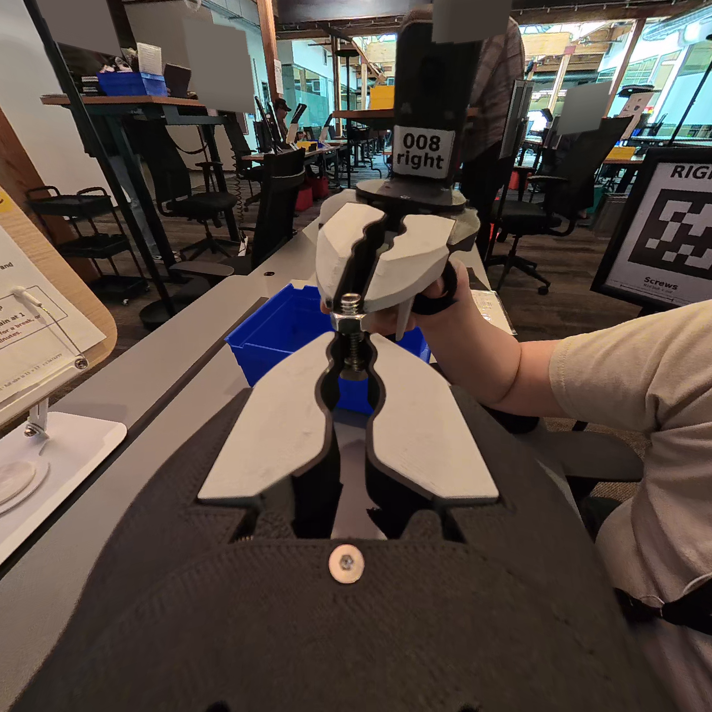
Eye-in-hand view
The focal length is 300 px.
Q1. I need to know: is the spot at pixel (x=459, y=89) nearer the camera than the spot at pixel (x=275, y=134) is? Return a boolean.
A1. true

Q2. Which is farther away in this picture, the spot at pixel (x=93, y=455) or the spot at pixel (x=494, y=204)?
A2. spot at pixel (x=494, y=204)

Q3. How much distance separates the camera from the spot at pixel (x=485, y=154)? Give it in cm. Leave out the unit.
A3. 188.2

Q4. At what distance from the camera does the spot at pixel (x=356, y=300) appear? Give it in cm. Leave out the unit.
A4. 11.8

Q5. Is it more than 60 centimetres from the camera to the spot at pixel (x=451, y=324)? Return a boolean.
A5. false

